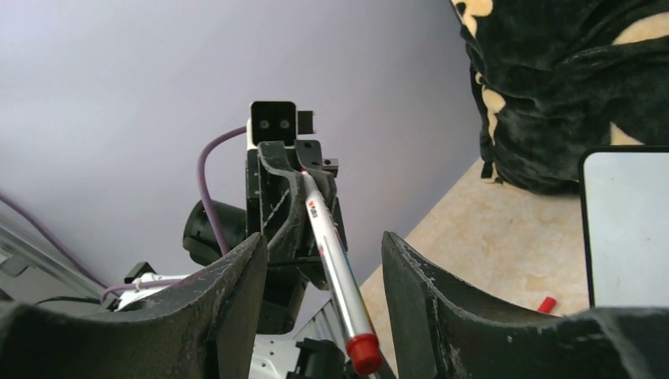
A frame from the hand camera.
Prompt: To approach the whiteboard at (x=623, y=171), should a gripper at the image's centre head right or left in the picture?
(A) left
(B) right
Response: B

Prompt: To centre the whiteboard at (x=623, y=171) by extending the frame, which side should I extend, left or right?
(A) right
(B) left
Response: A

